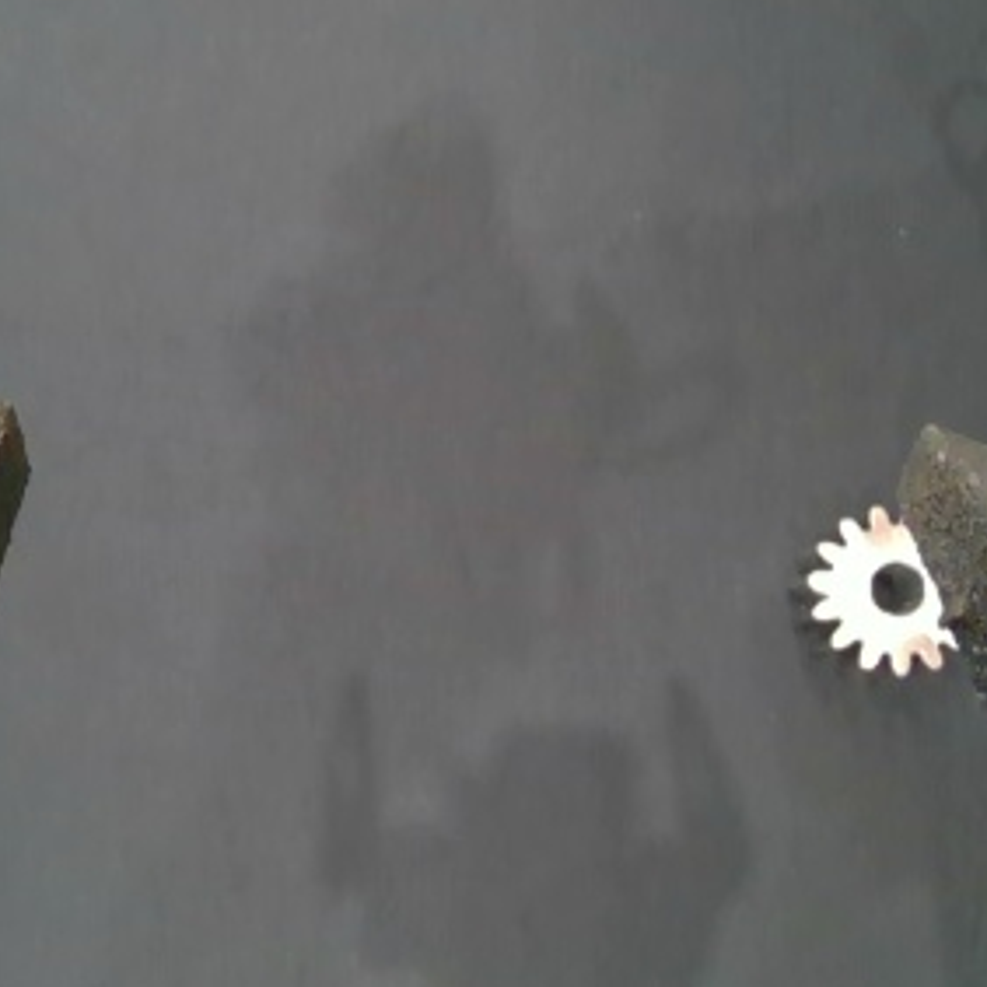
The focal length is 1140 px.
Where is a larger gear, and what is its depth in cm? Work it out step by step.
Position in the image: (880, 610)
Edges: (841, 529), (906, 672)
Apparent size = sqrt((906 - 841)^2 + (672 - 529)^2) = 157 px
Real size: about 4.7 cm
Distance from the camera = focal length * real size / apparent size = 1140 * 4.7 / 157 = 34.1 cm
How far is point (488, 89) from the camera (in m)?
0.417
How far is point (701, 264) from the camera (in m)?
0.394
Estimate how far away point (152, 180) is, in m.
0.429
